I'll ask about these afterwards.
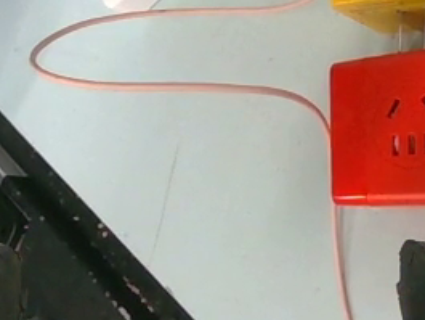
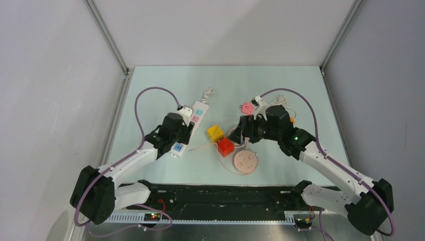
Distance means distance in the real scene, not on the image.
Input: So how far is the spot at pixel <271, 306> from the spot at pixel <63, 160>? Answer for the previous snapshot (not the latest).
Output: About 18.5 cm.
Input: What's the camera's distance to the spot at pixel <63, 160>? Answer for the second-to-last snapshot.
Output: About 46.7 cm.
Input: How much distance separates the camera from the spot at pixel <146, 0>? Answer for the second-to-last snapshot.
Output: About 41.6 cm.
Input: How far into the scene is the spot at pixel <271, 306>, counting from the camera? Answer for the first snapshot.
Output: About 36.3 cm.
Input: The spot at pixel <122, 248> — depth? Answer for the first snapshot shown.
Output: About 44.1 cm.
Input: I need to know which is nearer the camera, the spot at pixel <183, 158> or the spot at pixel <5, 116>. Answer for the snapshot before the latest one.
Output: The spot at pixel <183, 158>.
